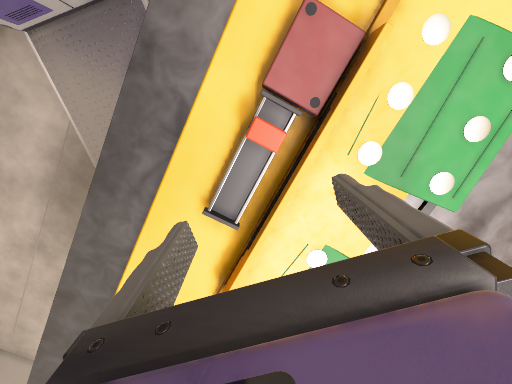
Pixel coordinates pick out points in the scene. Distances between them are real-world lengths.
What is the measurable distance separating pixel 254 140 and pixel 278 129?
3.9 cm

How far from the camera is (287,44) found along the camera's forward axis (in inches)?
13.92

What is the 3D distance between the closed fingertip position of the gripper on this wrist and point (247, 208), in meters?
0.283

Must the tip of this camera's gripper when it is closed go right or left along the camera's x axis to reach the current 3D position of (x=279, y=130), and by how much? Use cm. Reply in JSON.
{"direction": "right", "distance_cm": 3.0}

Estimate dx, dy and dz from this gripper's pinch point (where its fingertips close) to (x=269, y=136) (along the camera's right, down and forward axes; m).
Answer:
(0.016, -0.099, 0.182)

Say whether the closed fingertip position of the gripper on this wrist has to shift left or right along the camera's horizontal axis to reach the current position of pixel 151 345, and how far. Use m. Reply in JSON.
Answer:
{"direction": "left", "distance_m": 0.031}

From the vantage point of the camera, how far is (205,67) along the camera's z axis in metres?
0.404

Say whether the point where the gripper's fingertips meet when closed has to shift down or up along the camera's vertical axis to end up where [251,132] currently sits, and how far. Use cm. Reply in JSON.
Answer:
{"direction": "up", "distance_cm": 10.4}

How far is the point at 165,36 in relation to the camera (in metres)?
0.391

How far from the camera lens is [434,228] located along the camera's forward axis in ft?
0.290

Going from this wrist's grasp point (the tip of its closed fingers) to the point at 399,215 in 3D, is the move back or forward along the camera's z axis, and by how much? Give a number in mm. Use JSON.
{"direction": "back", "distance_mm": 83}

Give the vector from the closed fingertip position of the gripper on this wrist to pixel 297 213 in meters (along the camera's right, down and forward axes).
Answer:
(0.075, 0.025, 0.284)

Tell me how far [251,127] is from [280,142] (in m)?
0.049

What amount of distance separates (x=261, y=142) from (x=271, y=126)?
0.027 metres

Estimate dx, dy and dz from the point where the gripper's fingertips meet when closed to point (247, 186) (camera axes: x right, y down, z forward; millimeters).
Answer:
(-20, -26, 255)

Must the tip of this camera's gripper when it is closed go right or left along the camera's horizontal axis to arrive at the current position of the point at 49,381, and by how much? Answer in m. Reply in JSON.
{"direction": "left", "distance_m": 0.057}

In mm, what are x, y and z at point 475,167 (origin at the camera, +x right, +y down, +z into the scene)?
(384, -43, 430)

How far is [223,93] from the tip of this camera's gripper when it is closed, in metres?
0.289

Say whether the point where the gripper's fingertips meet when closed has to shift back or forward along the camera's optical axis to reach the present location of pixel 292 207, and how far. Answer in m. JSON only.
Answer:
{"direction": "forward", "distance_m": 0.280}

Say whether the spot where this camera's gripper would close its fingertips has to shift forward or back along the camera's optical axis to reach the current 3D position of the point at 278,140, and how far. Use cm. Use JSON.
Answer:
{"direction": "forward", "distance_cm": 18.4}
